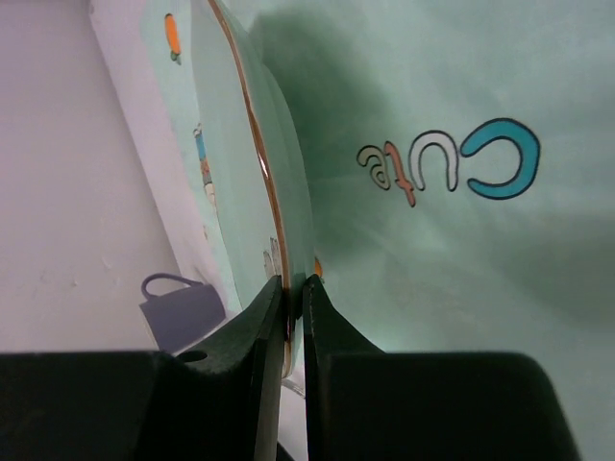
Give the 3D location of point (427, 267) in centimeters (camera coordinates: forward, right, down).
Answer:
(16.5, 5.1, 1.5)

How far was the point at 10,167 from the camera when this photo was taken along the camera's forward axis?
2.019 feet

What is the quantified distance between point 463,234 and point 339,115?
0.257 ft

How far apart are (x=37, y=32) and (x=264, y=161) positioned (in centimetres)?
71.1

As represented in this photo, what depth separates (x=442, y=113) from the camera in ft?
0.431

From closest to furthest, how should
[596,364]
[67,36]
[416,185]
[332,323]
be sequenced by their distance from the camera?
[332,323] → [596,364] → [416,185] → [67,36]

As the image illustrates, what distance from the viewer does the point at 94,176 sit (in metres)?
0.679

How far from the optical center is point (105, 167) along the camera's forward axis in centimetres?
68.5

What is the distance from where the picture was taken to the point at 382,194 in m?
0.171

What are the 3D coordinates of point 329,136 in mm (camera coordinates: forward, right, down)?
(190, 10, -48)

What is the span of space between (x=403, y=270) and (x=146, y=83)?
0.435m

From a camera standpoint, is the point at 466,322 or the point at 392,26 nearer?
the point at 392,26

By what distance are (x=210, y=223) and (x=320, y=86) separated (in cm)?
29.9

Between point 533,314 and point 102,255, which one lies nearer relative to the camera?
point 533,314

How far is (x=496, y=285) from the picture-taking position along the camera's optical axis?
13.8 centimetres

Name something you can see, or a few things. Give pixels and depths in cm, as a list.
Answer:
- mat (432,240): 15.6 cm

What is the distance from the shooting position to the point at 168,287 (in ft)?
2.531

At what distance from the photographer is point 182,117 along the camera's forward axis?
391mm
